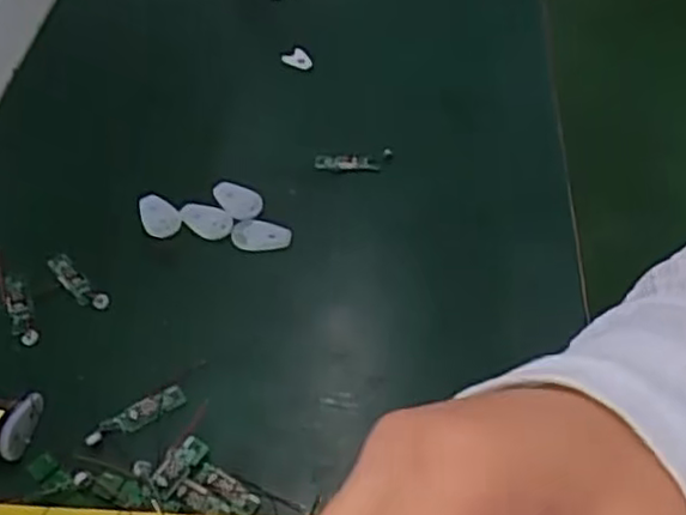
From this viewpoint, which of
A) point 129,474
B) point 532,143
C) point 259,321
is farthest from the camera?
point 532,143

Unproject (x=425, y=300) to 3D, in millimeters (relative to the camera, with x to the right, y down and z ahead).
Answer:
(50, 25, 474)

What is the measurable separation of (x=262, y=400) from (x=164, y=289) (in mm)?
98

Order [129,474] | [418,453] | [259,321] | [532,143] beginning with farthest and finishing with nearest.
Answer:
1. [532,143]
2. [259,321]
3. [129,474]
4. [418,453]

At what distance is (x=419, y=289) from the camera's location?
1.569 feet

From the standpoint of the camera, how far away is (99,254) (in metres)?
0.483

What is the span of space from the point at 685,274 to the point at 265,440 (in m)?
0.216

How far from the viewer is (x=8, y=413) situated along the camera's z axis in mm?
398

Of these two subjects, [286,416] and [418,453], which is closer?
[418,453]

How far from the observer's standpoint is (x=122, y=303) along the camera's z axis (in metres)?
0.460

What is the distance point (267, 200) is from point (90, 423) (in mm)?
183

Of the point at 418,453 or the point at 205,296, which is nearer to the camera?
the point at 418,453

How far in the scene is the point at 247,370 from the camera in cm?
42.8

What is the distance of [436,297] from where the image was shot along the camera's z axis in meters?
0.474

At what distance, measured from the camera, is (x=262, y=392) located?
42.0cm

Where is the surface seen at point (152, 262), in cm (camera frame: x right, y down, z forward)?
(-11.4, 0.3, 48.1)

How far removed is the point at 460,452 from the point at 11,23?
0.734 m

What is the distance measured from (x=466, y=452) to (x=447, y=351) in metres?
0.304

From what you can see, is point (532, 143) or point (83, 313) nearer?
point (83, 313)

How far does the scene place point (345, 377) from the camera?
16.74 inches

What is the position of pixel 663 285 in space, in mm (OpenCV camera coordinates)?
(124, 11, 302)

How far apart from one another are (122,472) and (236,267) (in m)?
0.139

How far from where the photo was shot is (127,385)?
422 mm
